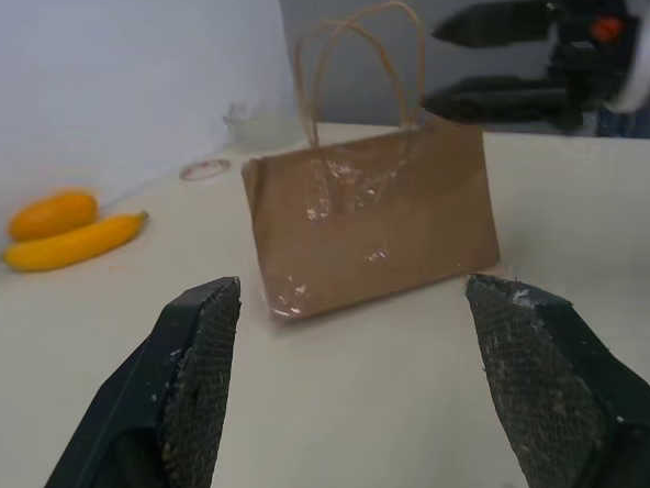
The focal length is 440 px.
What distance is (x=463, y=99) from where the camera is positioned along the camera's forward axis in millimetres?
233

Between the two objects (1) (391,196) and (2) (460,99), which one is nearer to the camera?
(2) (460,99)

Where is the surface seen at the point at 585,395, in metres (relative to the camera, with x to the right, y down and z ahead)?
(0.037, 0.021, 0.061)

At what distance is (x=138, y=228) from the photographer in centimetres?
57.4

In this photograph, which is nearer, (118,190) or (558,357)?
(558,357)

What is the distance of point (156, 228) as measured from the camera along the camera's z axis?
567mm

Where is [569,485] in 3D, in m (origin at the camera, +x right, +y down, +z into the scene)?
(0.037, 0.036, 0.064)

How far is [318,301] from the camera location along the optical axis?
0.337m

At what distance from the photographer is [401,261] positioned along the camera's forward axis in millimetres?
353

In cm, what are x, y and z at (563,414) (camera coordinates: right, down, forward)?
(3.6, 2.6, 6.5)

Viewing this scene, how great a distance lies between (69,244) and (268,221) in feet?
1.062

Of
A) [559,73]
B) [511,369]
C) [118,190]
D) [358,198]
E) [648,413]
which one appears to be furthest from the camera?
[118,190]

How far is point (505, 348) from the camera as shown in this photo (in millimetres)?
83

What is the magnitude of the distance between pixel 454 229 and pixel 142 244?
375 mm

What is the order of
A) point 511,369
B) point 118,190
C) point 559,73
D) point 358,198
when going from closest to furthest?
1. point 511,369
2. point 559,73
3. point 358,198
4. point 118,190

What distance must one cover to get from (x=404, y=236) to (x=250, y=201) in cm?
12.6

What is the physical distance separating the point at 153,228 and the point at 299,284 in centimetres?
31.8

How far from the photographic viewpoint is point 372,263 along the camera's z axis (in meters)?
0.348

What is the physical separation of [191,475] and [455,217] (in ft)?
1.075

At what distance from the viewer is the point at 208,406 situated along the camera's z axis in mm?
75

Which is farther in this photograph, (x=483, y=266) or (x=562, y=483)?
(x=483, y=266)

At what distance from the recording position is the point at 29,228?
560 mm

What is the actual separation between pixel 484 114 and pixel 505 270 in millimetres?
183
